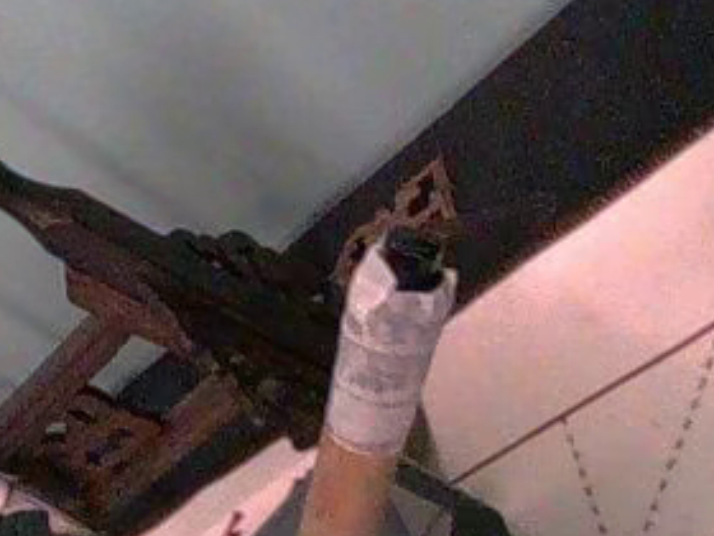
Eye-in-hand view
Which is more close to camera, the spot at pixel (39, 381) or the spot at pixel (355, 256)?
the spot at pixel (39, 381)
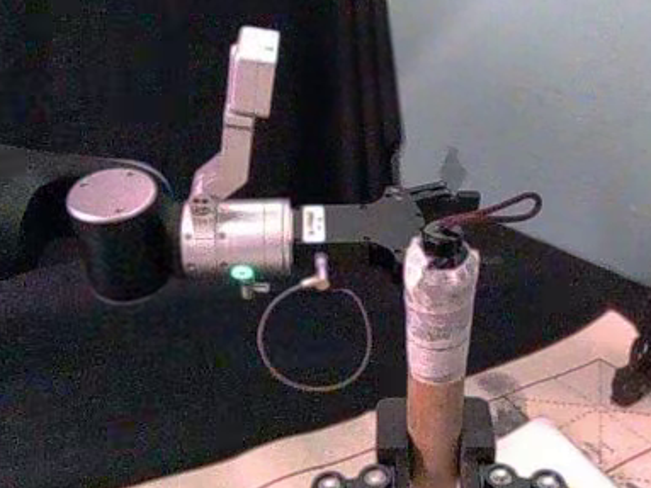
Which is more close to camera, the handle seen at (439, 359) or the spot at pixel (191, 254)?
the handle seen at (439, 359)
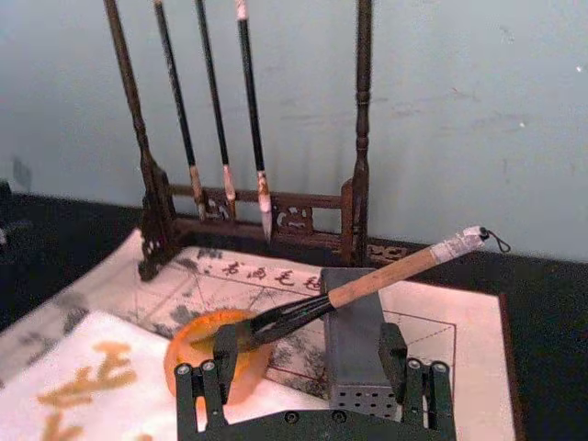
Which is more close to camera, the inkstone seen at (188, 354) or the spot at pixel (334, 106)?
the inkstone seen at (188, 354)
